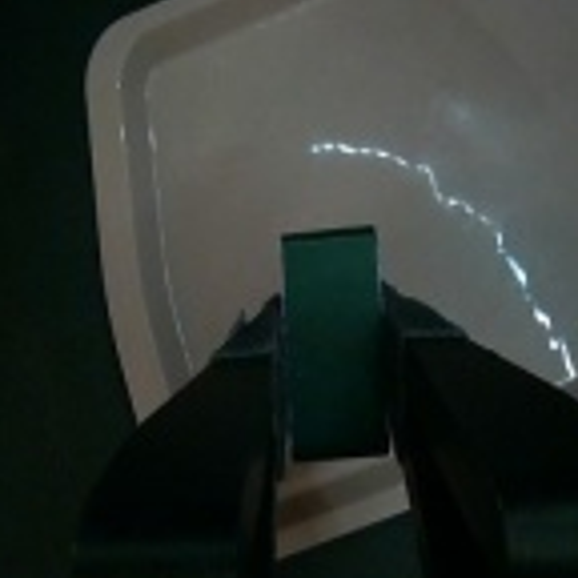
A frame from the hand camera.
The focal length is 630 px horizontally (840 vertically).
Seen from the camera, the spot at x=399, y=523 lies at a depth of 19.8 centimeters.
The estimated distance from the spot at x=22, y=415 to the spot at x=10, y=367 is 1.3 centimeters.
The distance from the camera to the spot at x=26, y=2 is 23.1 centimeters.
